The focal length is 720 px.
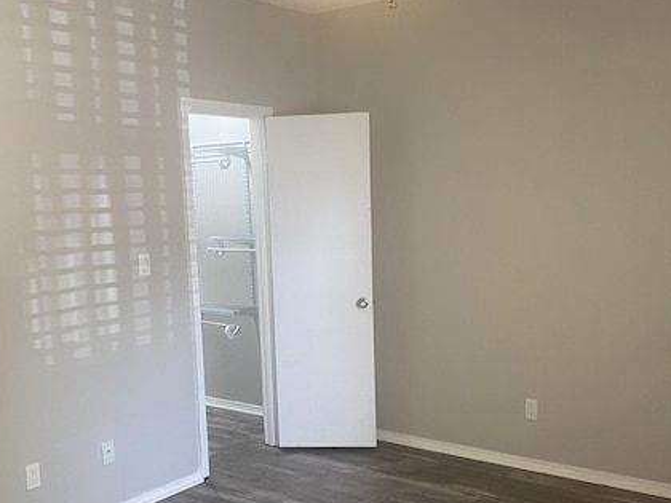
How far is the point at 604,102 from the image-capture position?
3786 millimetres

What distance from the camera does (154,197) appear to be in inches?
148

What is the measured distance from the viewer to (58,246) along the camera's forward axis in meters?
3.30

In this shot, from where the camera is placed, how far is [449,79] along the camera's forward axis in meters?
4.29

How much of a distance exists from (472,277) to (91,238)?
2158mm

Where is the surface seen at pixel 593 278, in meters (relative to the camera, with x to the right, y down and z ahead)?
(1.36, 0.15, 3.86)

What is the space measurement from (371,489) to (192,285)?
1.49 metres

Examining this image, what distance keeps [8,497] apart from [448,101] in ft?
10.3

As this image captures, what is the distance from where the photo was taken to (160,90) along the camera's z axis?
12.5ft

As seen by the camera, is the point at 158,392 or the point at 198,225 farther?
the point at 198,225

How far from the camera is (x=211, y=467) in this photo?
4222 mm

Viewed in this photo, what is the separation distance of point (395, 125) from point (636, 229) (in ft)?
5.11

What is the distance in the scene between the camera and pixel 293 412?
4.52 meters

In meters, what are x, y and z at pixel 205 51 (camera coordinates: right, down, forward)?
(-0.73, -1.11, 4.06)

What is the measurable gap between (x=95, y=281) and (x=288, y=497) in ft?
4.96

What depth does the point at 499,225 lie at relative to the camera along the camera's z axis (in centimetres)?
416

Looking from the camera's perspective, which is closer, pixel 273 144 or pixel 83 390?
pixel 83 390

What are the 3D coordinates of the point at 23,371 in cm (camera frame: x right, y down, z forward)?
(-140, 54, 316)

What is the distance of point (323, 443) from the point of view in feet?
14.8

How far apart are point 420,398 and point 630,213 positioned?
167 centimetres

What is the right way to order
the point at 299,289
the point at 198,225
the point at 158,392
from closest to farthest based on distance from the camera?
the point at 158,392 < the point at 299,289 < the point at 198,225

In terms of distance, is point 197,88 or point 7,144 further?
point 197,88

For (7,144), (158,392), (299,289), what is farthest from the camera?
(299,289)
